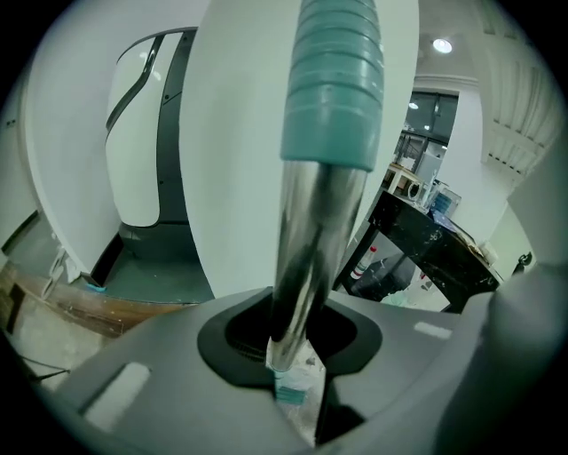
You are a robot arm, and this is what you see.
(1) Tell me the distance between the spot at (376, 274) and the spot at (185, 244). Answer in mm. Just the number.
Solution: 1097
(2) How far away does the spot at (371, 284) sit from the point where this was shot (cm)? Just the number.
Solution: 67.0
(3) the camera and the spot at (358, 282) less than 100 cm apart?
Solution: yes
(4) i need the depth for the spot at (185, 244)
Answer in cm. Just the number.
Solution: 53.0
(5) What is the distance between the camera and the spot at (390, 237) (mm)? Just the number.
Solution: 425
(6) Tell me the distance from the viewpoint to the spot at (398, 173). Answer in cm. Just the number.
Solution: 118.6
